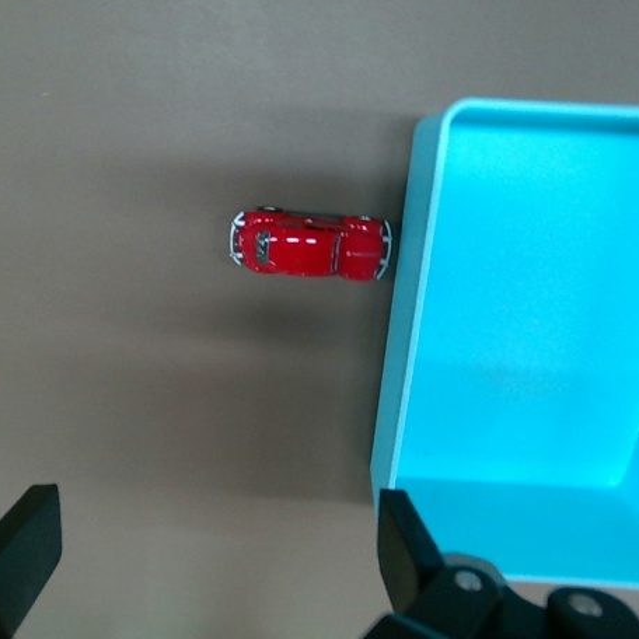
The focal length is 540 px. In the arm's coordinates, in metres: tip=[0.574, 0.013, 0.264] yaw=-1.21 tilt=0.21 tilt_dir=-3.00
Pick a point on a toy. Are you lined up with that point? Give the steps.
Toy: at (311, 244)
Where the gripper would land: (257, 272)
Error right in the picture ≈ 0.039 m
Error up in the picture ≈ 0.030 m
Picture right, in the arm's axes = (cos(yaw), sin(yaw)) = (cos(-1.21), sin(-1.21)) = (0.353, -0.936)
Picture up, in the arm's axes = (-sin(yaw), cos(yaw)) = (0.936, 0.353)
Move = error right × picture right + error up × picture up = 0.039 × (0.353, -0.936) + 0.030 × (0.936, 0.353) = (0.042, -0.026) m
Target = tip + move = (0.574, 0.013) + (0.042, -0.026) = (0.616, -0.013) m
Distance to move = √(0.042² + (-0.026)²) = 0.049 m
Lined up (within 0.02 m)? 0.049 ≥ 0.02, so no
